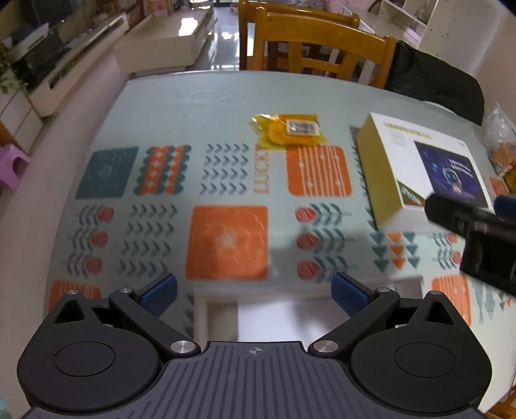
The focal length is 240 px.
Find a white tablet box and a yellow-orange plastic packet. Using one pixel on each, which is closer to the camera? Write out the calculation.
White tablet box: pixel (409, 160), depth ≈ 29.2 cm
Yellow-orange plastic packet: pixel (280, 131), depth ≈ 34.7 cm
Comparison: 29.2 < 34.7
Answer: white tablet box
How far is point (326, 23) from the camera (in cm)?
47.5
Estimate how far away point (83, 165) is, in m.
0.346
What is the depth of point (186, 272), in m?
0.283
